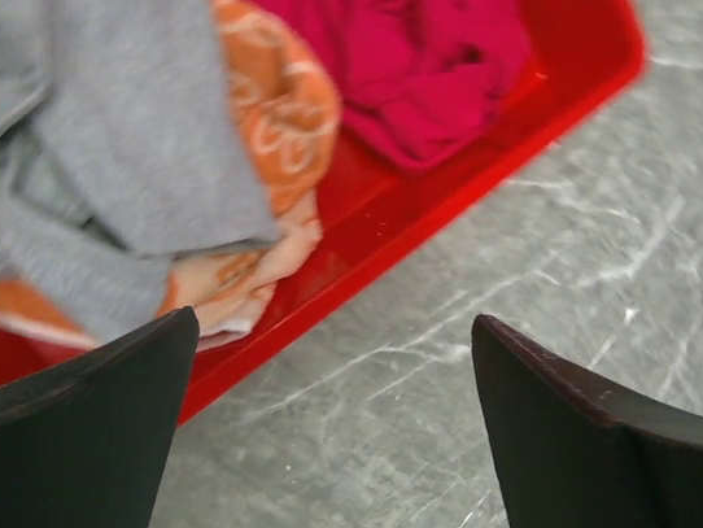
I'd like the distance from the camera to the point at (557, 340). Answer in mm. 424 mm
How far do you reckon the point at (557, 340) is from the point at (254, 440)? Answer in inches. 10 in
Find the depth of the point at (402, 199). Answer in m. 0.32 m
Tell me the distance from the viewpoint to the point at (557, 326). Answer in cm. 42 cm
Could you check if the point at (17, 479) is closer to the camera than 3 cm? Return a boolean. false
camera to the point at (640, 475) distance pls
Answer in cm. 6 cm
